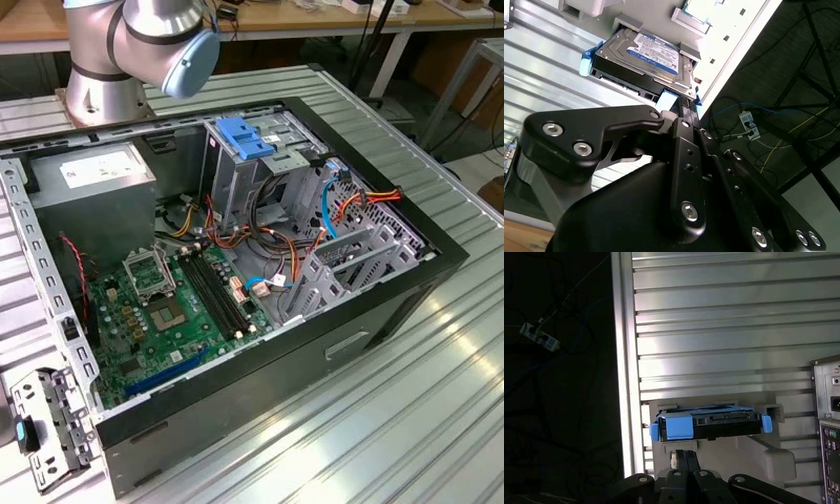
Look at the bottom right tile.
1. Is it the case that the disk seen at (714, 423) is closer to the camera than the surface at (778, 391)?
Yes.
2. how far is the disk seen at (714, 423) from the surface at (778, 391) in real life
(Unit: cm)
21.5 centimetres.
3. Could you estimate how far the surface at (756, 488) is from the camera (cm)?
9.8 centimetres.
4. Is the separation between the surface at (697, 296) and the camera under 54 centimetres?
Yes.
